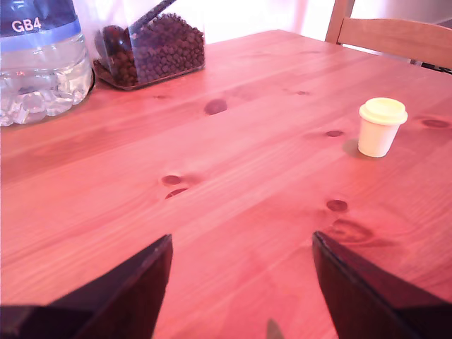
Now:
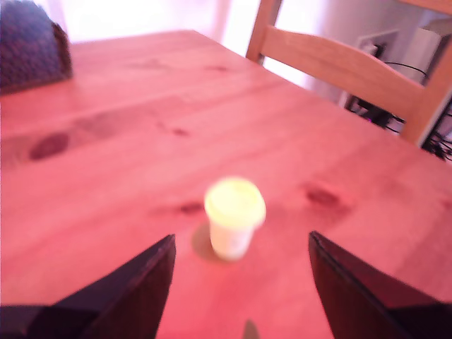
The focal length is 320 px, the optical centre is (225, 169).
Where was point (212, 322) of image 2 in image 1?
[380, 187]
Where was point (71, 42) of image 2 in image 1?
hidden
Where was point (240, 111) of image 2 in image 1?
[343, 77]
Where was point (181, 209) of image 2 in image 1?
[327, 134]
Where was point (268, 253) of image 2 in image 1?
[404, 154]
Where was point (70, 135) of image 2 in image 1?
[226, 100]
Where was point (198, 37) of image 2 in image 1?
[285, 33]
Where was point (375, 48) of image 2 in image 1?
hidden
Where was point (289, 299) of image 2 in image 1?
[432, 176]
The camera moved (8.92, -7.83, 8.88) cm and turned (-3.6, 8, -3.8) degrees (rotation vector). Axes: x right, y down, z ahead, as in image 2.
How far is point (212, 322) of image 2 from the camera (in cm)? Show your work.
Match in image 1: (380, 187)
Lens distortion: small
With the camera's turn undone = (380, 187) rotated by (3.6, -8, 3.8) degrees = (327, 175)
Parallax in y = 175 − 322 = -147 px
Pixels from centre = 175 − 169 = 6 px
Depth = (focal length × move down − pixels from centre × move ahead) / parallax = (320 × (-7.83) − 6 × 8.88) / (-147) = (-2505.6 − 53.28) / (-147) = -2558.88 / (-147) = 17.4 cm
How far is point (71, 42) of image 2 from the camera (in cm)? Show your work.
Match in image 1: hidden, so can't triangulate
Depth ≈ 43.5 cm
